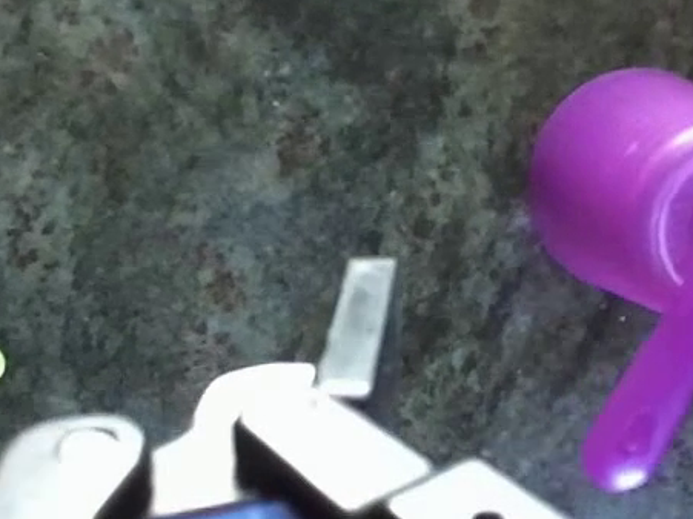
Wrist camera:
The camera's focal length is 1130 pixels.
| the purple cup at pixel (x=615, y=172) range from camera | 30.9 centimetres |
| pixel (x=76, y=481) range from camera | 10.7 centimetres |
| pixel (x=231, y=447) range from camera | 11.7 centimetres |
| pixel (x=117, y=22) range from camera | 35.2 centimetres |
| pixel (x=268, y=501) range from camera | 11.5 centimetres |
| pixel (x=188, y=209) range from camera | 36.6 centimetres |
